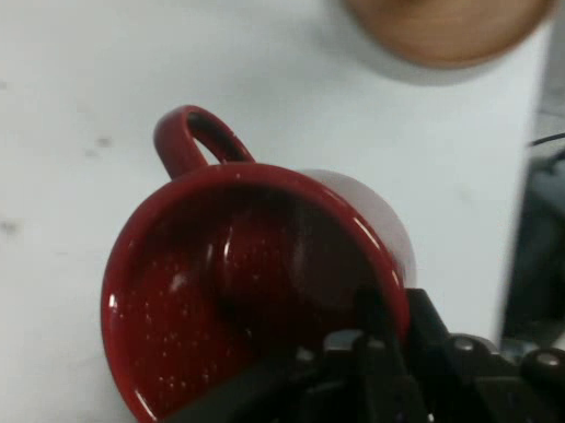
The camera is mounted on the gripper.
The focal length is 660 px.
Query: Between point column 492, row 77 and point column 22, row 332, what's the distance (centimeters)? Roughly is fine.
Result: Around 36 cm
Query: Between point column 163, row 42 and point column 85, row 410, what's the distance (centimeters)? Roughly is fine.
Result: Around 25 cm
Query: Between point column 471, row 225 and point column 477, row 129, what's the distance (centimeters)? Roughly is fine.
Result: Around 6 cm
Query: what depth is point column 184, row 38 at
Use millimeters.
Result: Around 453 mm
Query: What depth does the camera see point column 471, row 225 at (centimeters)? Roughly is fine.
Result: Around 44 cm
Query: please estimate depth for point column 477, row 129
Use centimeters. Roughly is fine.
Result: Around 44 cm
